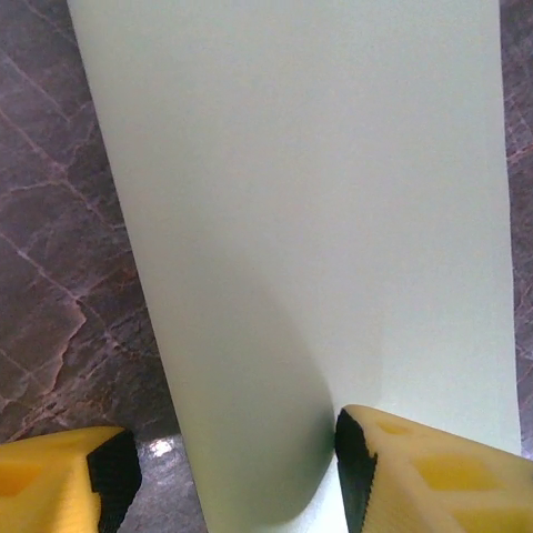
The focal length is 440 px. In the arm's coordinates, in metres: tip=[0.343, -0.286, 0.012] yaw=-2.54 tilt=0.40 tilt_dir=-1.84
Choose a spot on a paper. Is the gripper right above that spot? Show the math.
Paper: at (312, 200)
Where the gripper would land: (222, 428)
Error right in the picture: about 0.020 m
Error up in the picture: about 0.047 m
Picture right, in the arm's axes = (cos(yaw), sin(yaw)) = (cos(-2.54), sin(-2.54)) = (-0.824, -0.566)
Picture up, in the arm's axes = (-sin(yaw), cos(yaw)) = (0.566, -0.824)
Move = error right * picture right + error up * picture up = 0.020 * (-0.824, -0.566) + 0.047 * (0.566, -0.824) = (0.010, -0.050) m
Goal = tip + move = (0.343, -0.286) + (0.010, -0.050) = (0.353, -0.336) m
Length of the move = sqrt(0.010^2 + (-0.050)^2) = 0.051 m
Lined up (within 0.02 m)? 0.051 >= 0.02, so no
